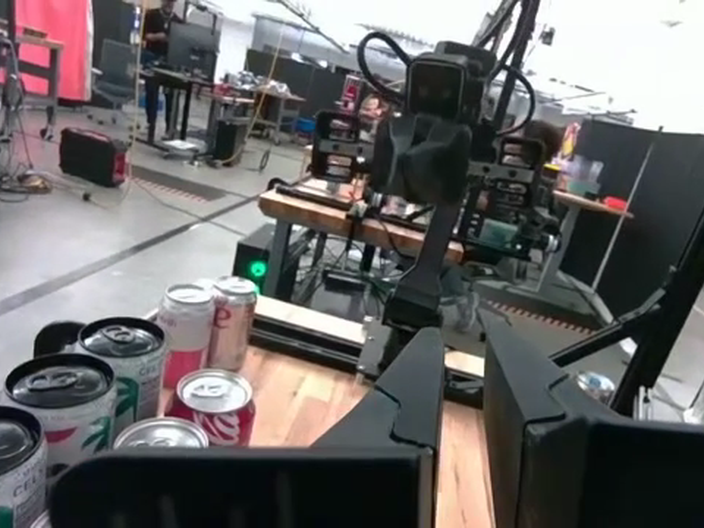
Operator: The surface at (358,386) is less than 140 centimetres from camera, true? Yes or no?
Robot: Yes
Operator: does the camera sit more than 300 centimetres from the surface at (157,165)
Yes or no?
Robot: Yes
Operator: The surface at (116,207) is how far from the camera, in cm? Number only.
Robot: 377
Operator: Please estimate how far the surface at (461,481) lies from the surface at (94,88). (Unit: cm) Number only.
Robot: 577
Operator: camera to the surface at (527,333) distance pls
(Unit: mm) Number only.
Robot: 3170
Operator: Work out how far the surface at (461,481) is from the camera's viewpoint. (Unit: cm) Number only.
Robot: 57
